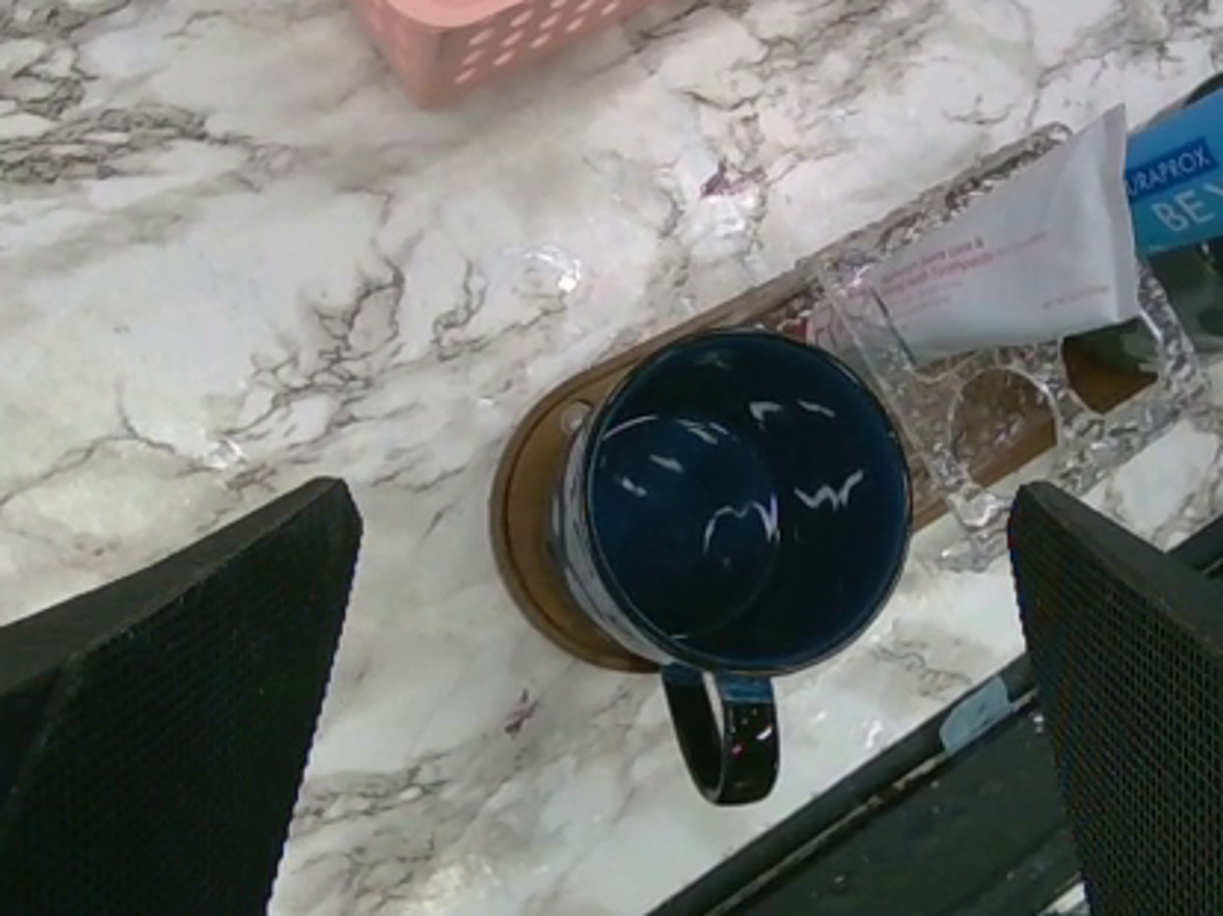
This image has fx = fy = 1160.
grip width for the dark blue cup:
9 cm
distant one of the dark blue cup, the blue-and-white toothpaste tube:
the dark blue cup
